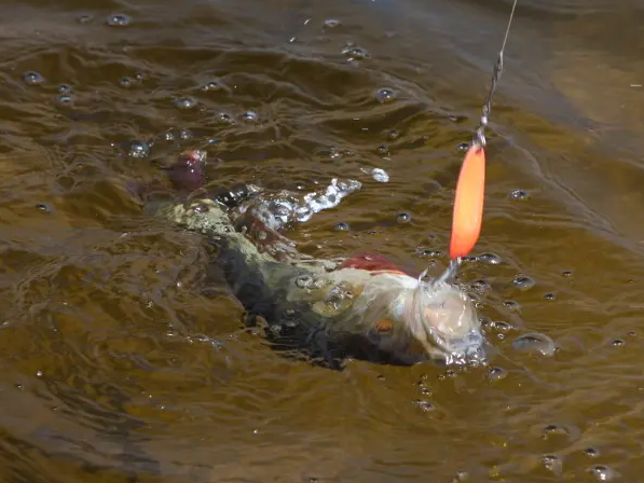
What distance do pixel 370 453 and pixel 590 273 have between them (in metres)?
1.49

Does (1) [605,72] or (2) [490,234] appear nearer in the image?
(2) [490,234]

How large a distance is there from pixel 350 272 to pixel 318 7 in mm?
3126

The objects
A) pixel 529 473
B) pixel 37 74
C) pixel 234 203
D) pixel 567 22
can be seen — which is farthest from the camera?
pixel 567 22

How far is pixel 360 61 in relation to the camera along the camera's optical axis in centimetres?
591

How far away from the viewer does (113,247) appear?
4356mm

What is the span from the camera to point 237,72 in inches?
224

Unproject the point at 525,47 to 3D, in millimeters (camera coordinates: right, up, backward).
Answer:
(1199, 1140, -6344)

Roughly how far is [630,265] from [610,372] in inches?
31.0

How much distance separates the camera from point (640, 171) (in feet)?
17.6

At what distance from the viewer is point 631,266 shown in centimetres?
461

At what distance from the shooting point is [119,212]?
461 centimetres

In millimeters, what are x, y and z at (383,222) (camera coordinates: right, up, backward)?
(269, 83, -4696)

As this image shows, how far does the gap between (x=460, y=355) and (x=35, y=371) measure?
4.91 feet

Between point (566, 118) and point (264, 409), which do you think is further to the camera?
point (566, 118)

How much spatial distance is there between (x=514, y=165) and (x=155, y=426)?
241 centimetres

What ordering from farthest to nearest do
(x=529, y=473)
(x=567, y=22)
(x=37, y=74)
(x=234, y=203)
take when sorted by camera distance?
(x=567, y=22), (x=37, y=74), (x=234, y=203), (x=529, y=473)

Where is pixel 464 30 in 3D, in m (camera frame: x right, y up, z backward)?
(0.84, 1.25, -6.39)

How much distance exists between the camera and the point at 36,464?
134 inches

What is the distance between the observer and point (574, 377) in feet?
13.0

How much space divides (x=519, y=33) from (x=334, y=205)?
2.30 meters

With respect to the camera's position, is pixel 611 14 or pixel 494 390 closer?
pixel 494 390

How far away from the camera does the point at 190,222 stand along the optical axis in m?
4.41
